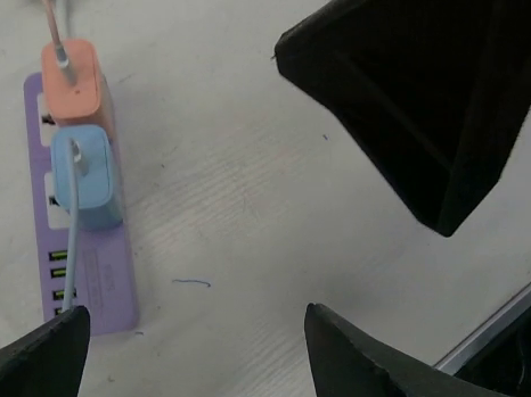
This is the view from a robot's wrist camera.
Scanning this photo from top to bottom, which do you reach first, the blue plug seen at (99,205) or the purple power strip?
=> The blue plug.
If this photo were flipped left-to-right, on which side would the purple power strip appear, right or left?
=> Right.
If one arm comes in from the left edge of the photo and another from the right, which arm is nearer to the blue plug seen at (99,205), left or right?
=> Left.
